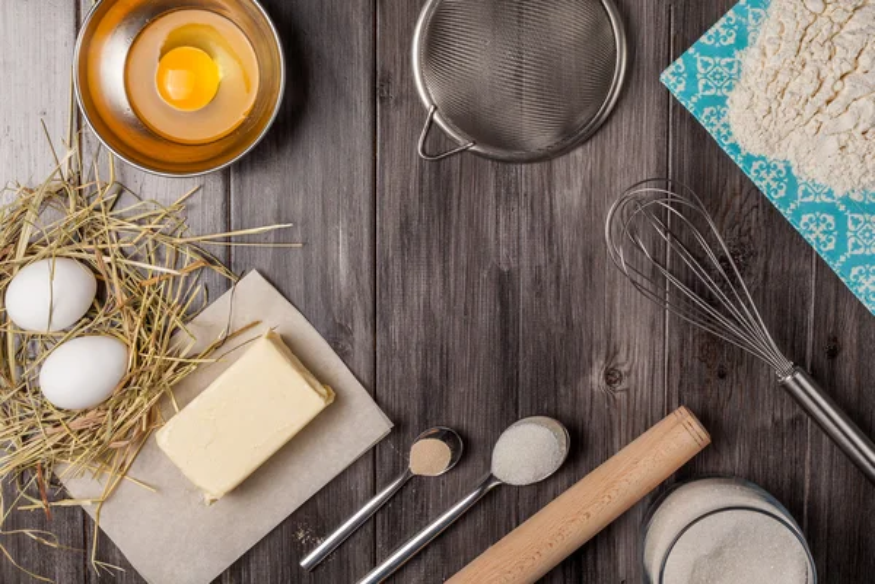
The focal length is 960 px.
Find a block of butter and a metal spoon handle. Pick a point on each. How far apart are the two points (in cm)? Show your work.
Block of butter: pixel (244, 416), depth ≈ 56.4 cm
Metal spoon handle: pixel (355, 521), depth ≈ 58.6 cm
Difference across the image ≈ 9.2 cm
Depth difference = 58.6 - 56.4 = 2.2 cm
Distance = √(difference across the image² + depth difference²) = √(9.2² + 2.2²) = 9.5 cm
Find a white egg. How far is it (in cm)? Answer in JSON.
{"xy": [83, 371], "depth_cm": 54.9}
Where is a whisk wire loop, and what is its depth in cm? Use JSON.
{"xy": [681, 259], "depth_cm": 58.7}
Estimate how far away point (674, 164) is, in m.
0.585
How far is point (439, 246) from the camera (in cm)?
59.0
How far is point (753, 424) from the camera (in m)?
0.590
